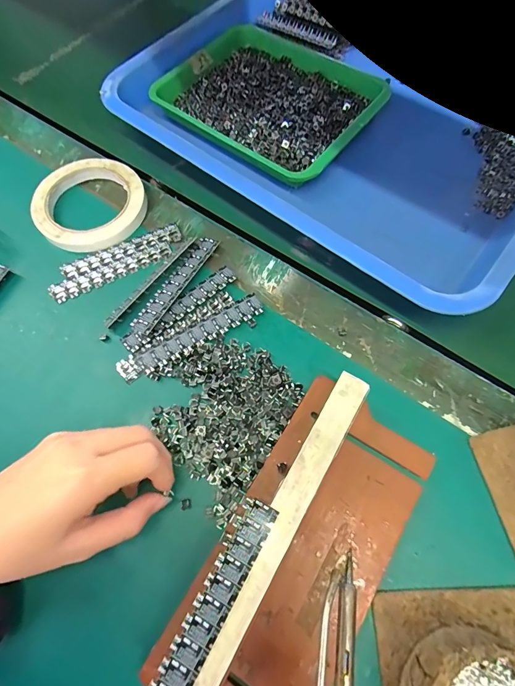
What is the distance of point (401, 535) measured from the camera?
24.3 cm

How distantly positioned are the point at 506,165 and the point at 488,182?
33 millimetres

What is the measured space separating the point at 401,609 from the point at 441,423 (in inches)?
4.91

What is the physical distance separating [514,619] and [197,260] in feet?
1.106

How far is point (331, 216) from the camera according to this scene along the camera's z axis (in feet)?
1.160

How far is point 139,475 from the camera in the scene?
210mm

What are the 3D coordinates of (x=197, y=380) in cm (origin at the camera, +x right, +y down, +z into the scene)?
(-4.7, 2.9, 28.5)

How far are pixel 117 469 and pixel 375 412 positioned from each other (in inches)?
7.00

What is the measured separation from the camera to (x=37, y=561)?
18.9cm

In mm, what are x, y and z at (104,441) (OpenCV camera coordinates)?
(-90, 58, 215)

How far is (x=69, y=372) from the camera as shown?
0.298 m

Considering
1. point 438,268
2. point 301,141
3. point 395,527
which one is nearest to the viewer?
point 395,527

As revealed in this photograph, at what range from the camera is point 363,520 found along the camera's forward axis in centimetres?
24.5

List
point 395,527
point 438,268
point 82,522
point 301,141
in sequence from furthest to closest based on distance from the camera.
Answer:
point 301,141, point 438,268, point 395,527, point 82,522

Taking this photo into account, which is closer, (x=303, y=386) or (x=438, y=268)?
(x=303, y=386)

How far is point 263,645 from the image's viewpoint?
220 mm

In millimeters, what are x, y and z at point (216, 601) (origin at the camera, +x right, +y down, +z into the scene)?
(-22, 142, 201)

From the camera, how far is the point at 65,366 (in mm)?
300

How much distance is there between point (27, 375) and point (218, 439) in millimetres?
167

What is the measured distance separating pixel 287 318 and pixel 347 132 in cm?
19.9

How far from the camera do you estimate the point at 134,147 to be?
1.303 feet

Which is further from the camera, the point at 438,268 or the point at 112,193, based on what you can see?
the point at 112,193

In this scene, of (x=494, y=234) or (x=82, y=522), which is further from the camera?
(x=494, y=234)
